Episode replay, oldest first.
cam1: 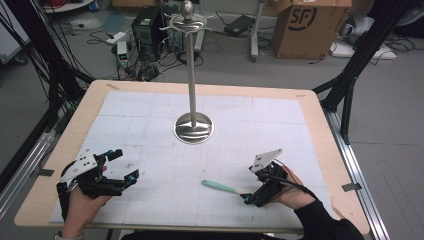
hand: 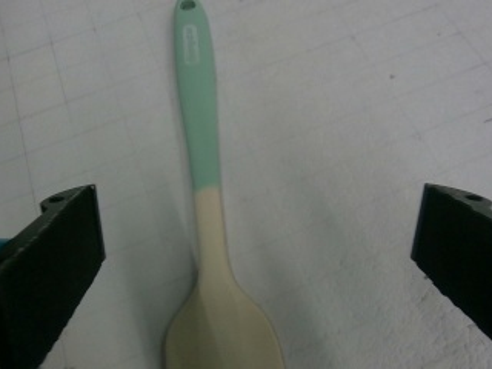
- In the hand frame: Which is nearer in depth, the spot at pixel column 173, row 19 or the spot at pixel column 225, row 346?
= spot at pixel column 225, row 346
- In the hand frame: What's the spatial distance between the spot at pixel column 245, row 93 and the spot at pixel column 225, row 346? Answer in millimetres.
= 108
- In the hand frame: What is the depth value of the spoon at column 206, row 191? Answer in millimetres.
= 141
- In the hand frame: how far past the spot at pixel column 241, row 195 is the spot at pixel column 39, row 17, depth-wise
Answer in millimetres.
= 30
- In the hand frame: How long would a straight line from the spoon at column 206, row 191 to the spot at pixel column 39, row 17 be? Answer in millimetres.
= 137
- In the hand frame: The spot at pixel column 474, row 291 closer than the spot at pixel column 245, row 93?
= yes
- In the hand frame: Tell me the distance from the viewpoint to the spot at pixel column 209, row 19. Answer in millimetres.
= 172
